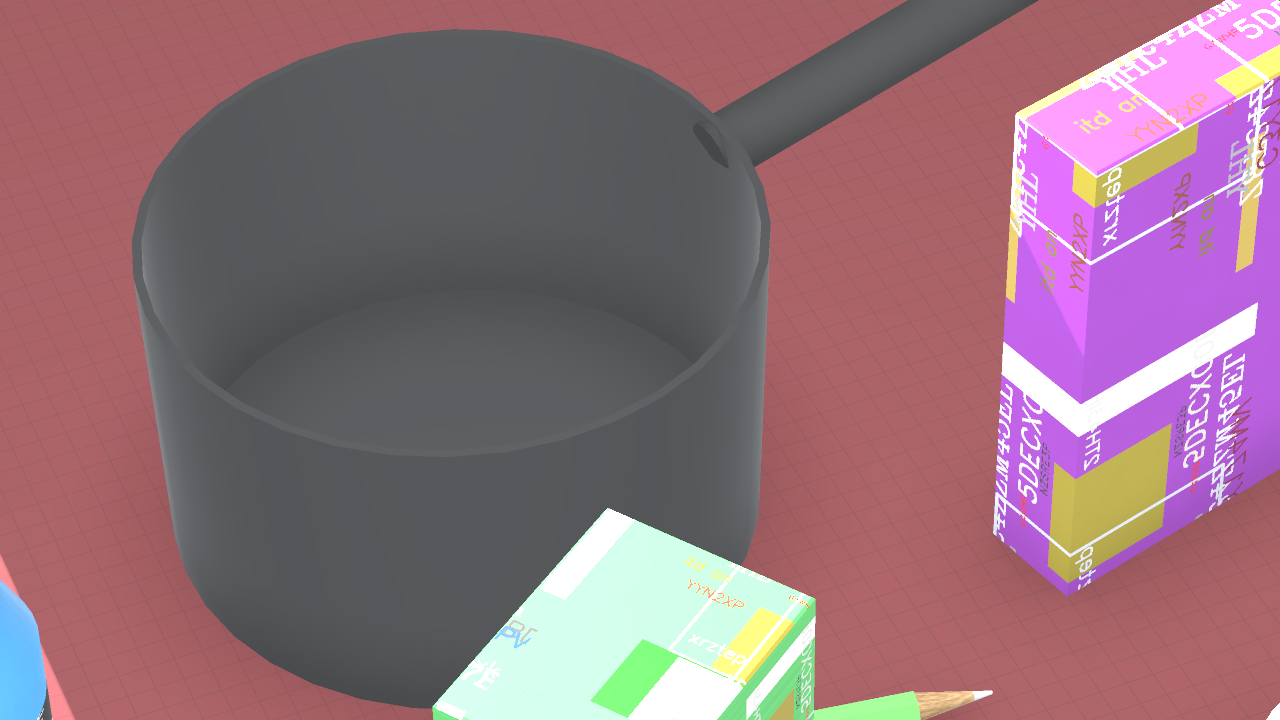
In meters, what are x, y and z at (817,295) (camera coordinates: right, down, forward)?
(0.061, -0.022, 1.581)

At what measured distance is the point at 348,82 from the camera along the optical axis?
1510mm

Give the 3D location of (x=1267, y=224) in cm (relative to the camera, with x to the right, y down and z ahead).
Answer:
(19.5, -4.2, 142.6)

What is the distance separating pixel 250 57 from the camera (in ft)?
5.509

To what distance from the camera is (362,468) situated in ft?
4.499

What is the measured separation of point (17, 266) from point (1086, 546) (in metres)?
0.394

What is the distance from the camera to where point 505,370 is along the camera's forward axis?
5.088ft

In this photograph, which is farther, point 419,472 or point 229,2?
point 229,2

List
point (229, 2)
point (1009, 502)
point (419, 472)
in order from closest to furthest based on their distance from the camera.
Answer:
1. point (419, 472)
2. point (1009, 502)
3. point (229, 2)

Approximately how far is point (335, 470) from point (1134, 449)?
0.849ft

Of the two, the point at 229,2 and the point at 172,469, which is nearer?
the point at 172,469

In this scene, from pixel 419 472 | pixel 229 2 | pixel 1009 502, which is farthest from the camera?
pixel 229 2

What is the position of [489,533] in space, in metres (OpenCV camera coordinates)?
(-0.046, 0.052, 1.388)

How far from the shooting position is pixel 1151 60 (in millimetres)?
1388

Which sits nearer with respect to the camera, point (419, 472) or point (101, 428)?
point (419, 472)

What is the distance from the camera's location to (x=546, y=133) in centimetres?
152.8

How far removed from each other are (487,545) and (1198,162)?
0.244 meters

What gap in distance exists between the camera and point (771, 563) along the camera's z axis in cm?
148.9

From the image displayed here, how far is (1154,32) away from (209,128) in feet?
1.273

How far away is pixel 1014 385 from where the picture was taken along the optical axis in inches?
56.82

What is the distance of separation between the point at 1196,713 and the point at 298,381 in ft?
1.072

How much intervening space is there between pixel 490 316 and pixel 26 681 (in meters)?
0.331

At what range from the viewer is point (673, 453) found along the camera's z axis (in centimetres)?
140.3
